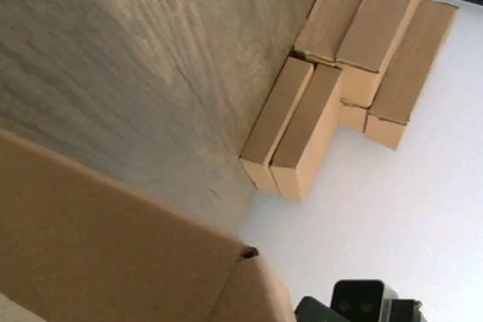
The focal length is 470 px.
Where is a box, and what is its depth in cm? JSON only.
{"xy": [178, 301], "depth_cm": 8.7}
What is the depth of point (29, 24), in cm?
18.9
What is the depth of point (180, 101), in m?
0.348
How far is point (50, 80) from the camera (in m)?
0.214
